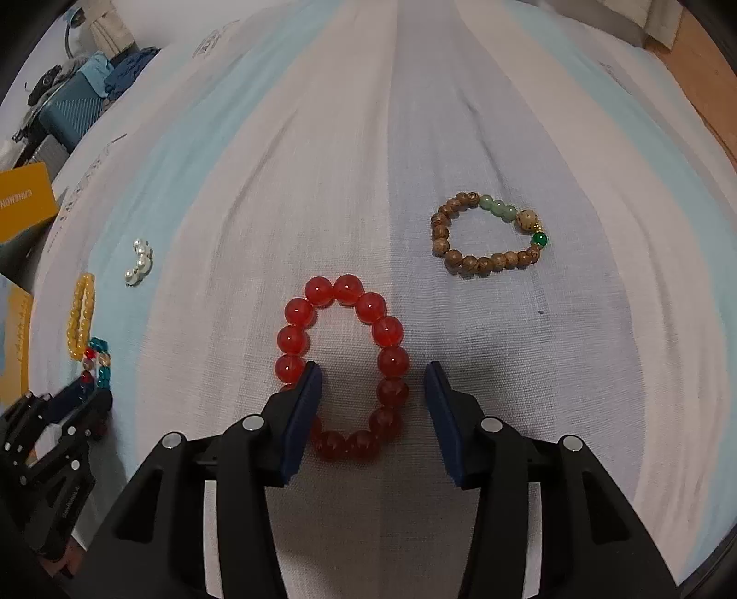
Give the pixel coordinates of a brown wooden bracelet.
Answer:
(488, 235)

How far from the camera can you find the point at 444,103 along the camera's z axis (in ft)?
0.651

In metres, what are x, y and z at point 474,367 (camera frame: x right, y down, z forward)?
(0.043, 0.029, 0.116)

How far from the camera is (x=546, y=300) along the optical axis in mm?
124

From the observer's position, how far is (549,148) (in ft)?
0.558

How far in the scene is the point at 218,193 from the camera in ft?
0.557

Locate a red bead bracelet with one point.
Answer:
(343, 363)

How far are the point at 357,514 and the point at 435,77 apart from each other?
35.5cm

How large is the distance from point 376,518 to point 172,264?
7.26 inches

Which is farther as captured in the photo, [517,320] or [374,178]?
[374,178]

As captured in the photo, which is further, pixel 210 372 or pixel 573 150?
pixel 573 150

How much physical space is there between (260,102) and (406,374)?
11.69 inches

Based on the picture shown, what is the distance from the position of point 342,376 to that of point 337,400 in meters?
0.010

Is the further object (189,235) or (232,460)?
(189,235)

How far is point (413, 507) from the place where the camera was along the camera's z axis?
9.6 centimetres

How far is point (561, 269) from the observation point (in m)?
0.129

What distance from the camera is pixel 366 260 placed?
0.453 ft

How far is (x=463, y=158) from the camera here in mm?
165

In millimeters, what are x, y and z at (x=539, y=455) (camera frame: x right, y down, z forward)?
(48, 46, 65)
